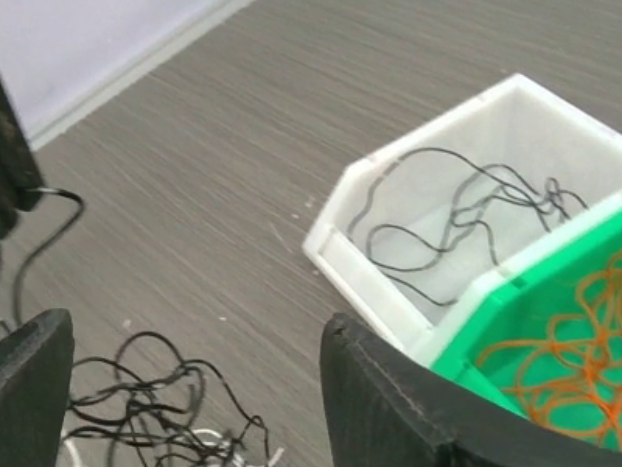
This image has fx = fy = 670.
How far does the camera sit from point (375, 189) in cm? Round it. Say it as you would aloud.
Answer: Forty-four centimetres.
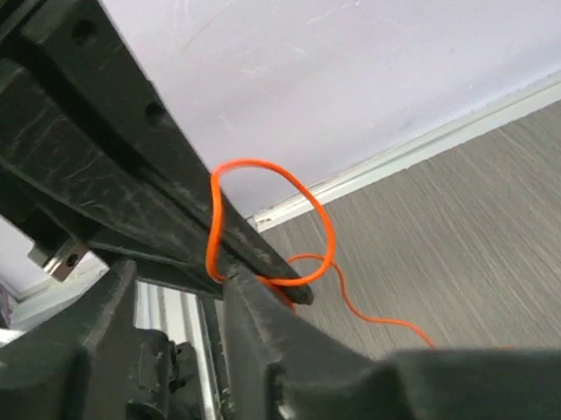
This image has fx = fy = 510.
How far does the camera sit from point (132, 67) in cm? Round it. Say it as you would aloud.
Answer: Fourteen centimetres.
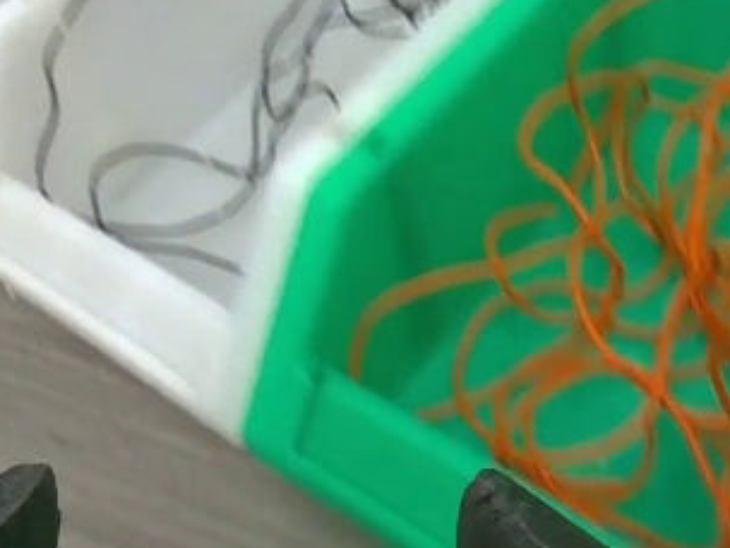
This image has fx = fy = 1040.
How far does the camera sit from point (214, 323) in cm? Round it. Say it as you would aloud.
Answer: Twenty-four centimetres.
